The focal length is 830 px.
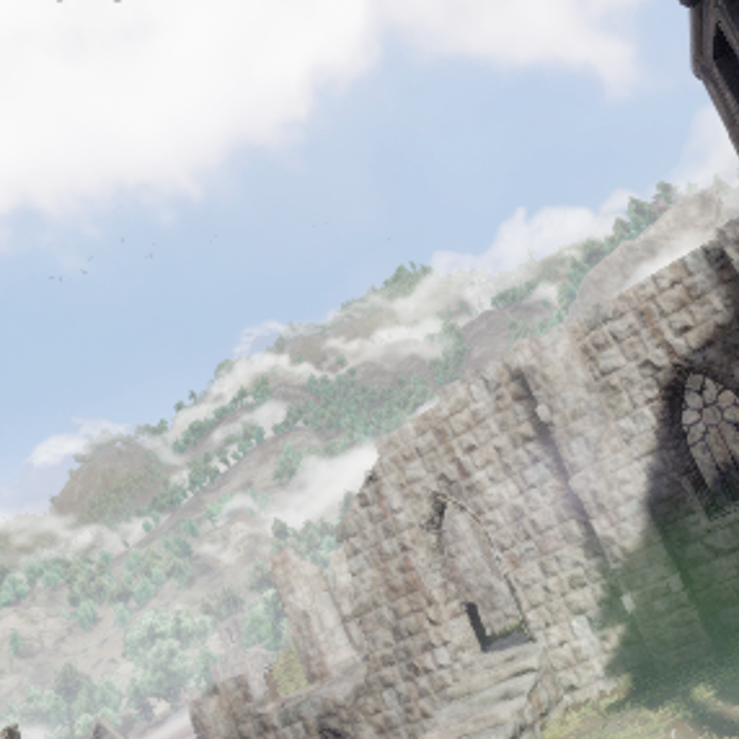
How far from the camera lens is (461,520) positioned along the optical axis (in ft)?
120

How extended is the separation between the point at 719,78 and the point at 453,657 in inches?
548

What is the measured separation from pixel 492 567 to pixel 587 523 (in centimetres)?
2077

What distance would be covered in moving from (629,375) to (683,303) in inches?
73.2

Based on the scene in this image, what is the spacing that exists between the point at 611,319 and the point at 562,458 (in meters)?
3.15

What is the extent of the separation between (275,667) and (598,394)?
997 inches

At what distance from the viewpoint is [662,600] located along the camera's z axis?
15834 mm

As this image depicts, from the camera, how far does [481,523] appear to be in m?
18.9

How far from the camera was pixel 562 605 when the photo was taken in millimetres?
17605

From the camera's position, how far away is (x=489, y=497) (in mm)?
18790

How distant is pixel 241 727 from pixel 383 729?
521cm

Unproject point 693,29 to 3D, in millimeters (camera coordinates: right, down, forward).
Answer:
(4690, -4848, 11411)

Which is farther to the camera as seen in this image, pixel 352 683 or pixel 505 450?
pixel 352 683

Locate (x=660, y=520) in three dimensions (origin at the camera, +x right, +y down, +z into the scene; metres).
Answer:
(6.02, 3.12, 16.22)

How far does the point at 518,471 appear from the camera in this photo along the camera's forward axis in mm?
18346

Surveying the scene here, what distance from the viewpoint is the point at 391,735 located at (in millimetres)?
20429

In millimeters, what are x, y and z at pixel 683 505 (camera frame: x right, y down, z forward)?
(6399, 2761, 15936)

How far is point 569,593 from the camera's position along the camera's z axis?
17497mm

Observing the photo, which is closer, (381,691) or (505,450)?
(505,450)

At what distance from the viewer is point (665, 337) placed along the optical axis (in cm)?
1622

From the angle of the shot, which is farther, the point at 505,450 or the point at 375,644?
the point at 375,644
